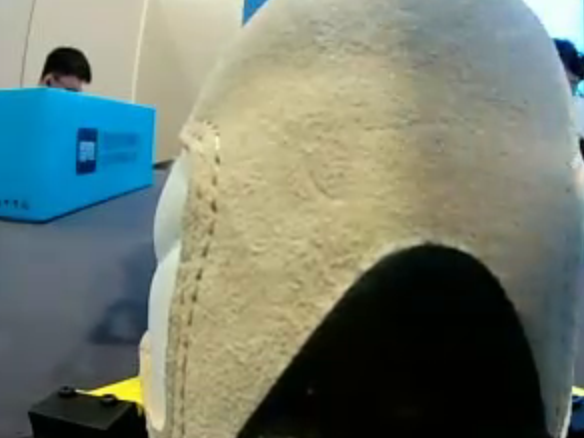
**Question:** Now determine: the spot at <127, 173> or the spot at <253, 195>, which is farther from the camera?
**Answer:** the spot at <127, 173>

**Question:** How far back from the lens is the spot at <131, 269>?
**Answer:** 29.5 centimeters

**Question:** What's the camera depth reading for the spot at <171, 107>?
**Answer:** 267.0 centimeters

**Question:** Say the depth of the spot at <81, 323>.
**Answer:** 20.1 centimeters

